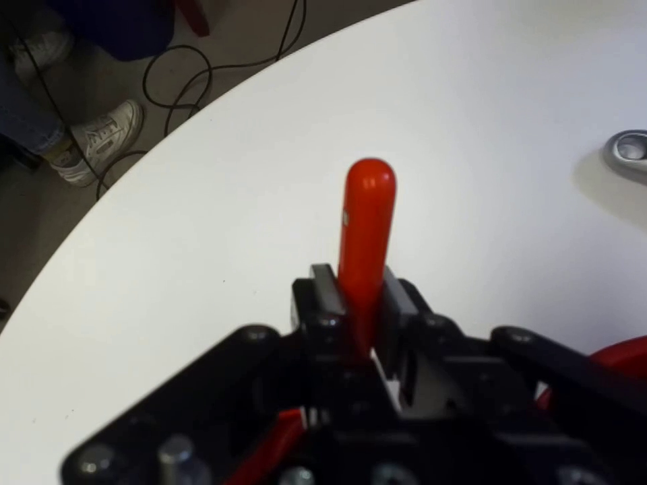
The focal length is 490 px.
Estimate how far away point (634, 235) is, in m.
0.268
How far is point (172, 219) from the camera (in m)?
0.360
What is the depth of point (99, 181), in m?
1.294
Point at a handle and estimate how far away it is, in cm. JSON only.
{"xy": [370, 215], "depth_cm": 13.7}
